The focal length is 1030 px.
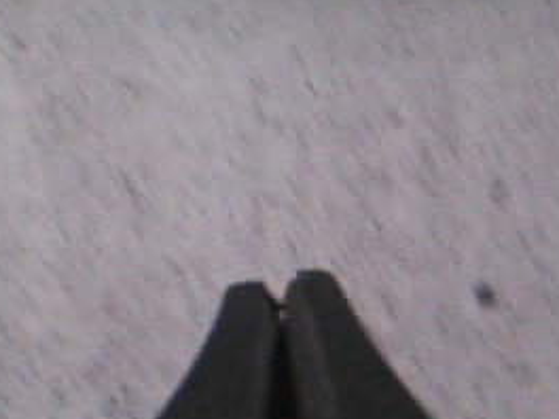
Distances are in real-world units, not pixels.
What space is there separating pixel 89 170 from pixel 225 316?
0.163 metres

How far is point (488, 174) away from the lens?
24.4 centimetres

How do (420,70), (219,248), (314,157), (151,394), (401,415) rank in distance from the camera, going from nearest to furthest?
(401,415)
(151,394)
(219,248)
(314,157)
(420,70)

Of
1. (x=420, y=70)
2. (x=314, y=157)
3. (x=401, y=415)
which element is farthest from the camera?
(x=420, y=70)

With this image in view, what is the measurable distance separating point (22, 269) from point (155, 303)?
1.35 inches

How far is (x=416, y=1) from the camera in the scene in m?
0.316

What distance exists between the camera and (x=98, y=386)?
204 mm

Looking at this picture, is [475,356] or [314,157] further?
[314,157]

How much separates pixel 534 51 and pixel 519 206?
0.226 feet

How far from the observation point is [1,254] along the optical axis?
0.238 meters

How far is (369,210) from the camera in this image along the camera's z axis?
0.238 m

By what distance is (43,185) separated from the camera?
0.258m

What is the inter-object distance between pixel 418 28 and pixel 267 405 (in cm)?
22.9

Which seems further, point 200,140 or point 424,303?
point 200,140

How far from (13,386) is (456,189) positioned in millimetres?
105

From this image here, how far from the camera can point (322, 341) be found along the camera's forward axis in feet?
0.322

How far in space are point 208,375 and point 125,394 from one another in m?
0.112

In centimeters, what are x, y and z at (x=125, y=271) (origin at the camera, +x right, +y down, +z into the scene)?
(-3.3, 1.3, 22.9)

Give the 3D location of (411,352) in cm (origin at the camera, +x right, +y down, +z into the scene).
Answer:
(2.5, 2.7, 20.3)

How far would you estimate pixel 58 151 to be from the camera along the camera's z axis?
269mm

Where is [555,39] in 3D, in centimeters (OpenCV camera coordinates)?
(7.9, -4.8, 29.0)

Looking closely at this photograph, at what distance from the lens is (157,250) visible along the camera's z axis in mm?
234
